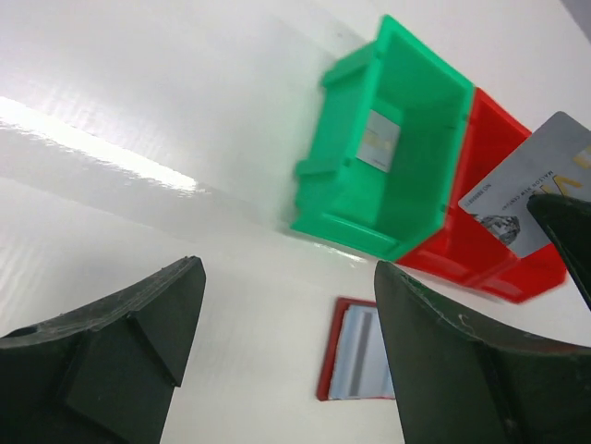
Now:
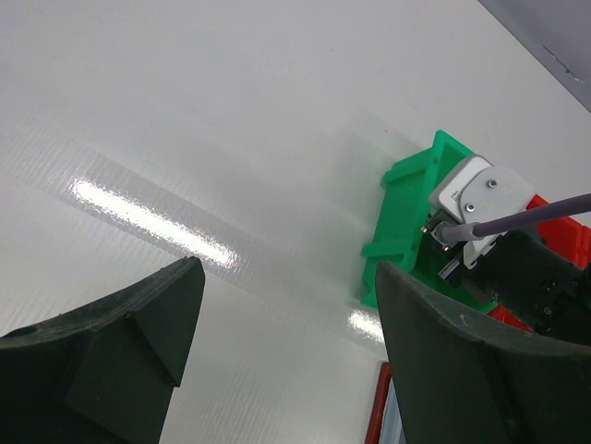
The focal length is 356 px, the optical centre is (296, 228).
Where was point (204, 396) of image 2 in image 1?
hidden
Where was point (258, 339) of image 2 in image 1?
hidden
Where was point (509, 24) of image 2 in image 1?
out of view
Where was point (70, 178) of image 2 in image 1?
out of view
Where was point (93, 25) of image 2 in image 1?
out of view
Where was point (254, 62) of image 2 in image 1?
out of view
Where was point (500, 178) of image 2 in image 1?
moved
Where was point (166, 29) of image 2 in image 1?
out of view
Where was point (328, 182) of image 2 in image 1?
[252, 87]
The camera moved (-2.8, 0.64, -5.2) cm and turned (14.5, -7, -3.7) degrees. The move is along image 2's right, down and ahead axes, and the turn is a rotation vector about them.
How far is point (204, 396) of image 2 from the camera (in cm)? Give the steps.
In image 1: hidden, so can't triangulate
Depth ≈ 31.3 cm
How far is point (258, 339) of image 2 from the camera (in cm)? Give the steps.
In image 1: hidden, so can't triangulate
Depth ≈ 33.8 cm
